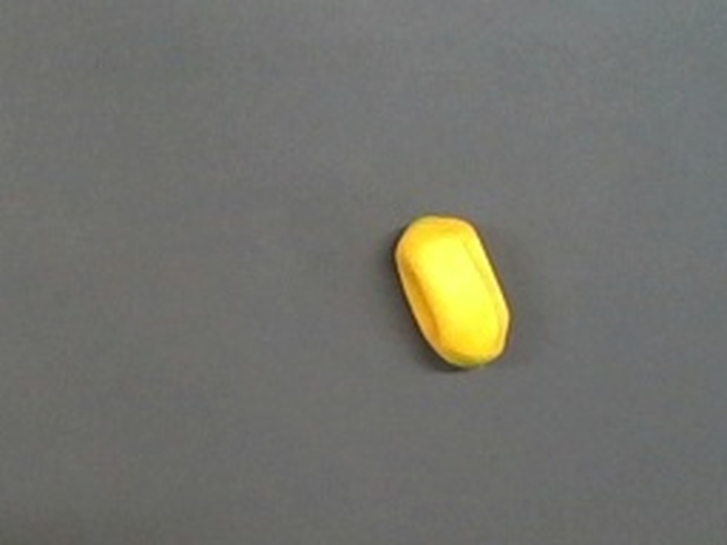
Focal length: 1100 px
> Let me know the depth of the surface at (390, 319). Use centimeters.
60.7 centimeters
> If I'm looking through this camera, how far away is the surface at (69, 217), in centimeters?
58.1 centimeters
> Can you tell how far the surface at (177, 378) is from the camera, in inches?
23.5 inches
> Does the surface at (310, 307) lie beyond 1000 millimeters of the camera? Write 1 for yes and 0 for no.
0
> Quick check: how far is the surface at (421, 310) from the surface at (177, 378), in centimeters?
13.9 centimeters
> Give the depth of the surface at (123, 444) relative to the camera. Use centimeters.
59.7 centimeters
